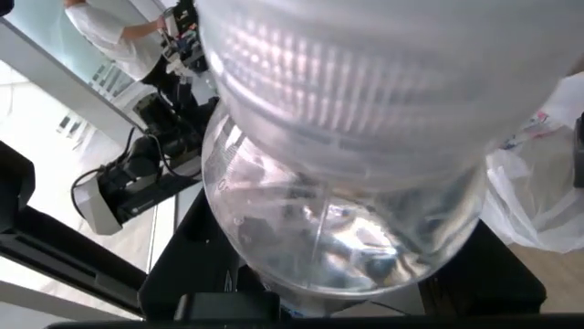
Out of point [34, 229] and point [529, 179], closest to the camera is point [34, 229].
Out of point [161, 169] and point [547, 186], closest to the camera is point [547, 186].
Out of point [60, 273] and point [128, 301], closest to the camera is point [60, 273].
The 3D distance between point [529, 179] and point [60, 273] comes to 578 millimetres.
